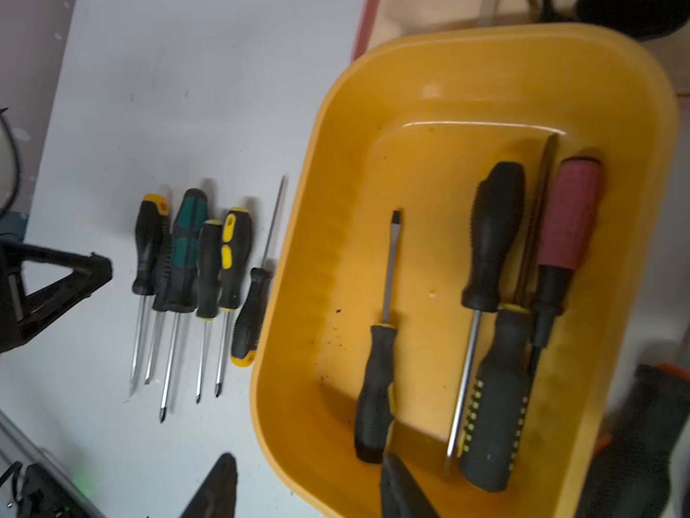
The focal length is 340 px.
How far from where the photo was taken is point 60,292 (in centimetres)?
21.5

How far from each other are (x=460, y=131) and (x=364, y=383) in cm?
16.7

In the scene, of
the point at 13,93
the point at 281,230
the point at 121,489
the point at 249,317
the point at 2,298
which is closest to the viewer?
the point at 2,298

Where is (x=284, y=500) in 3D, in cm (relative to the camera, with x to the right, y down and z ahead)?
(-4.7, 17.5, 25.4)

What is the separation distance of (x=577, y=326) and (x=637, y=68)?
0.107m

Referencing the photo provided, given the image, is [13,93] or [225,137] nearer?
[225,137]

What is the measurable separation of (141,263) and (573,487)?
0.338 meters

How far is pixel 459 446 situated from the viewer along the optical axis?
0.661 feet

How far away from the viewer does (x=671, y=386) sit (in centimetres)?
17.5

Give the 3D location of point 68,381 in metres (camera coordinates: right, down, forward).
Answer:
(-0.336, 0.139, 0.371)

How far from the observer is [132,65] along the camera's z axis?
0.397 metres

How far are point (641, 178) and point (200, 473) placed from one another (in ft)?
1.151

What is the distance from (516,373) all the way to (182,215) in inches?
10.58

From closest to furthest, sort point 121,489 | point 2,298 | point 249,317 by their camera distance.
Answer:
1. point 2,298
2. point 249,317
3. point 121,489

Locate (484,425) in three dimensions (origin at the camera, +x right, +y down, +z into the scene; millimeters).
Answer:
(73, 83, 190)

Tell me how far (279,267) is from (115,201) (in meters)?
0.298

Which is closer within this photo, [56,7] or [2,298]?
[2,298]

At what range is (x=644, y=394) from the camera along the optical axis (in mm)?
181

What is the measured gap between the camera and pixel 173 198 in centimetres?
34.0

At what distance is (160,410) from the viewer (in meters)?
0.300

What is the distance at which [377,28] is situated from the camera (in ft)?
0.877

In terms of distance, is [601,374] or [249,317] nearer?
[601,374]

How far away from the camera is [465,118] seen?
0.238 meters
